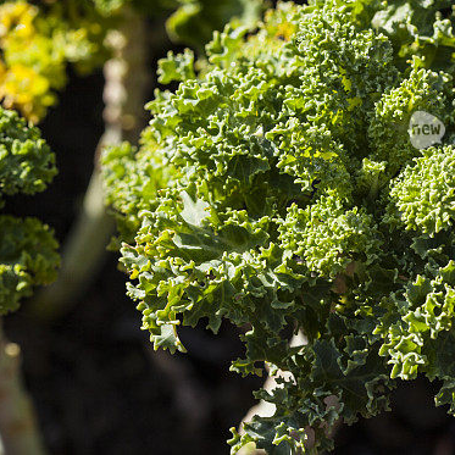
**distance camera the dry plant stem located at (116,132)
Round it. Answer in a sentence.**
I'd estimate 83 cm.

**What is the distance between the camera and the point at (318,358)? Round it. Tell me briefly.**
59 cm.

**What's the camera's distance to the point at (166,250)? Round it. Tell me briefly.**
Close to 59 cm.

